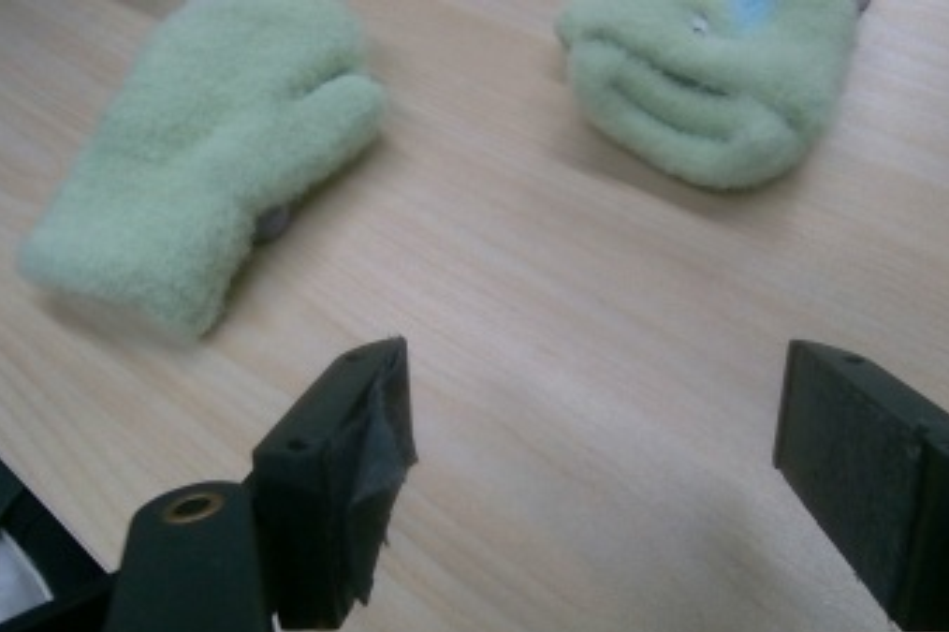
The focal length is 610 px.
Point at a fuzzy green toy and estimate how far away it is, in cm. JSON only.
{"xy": [706, 77], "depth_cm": 15.2}
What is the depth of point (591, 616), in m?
0.117
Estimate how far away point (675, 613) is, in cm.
11.6
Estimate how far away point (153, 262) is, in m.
0.147
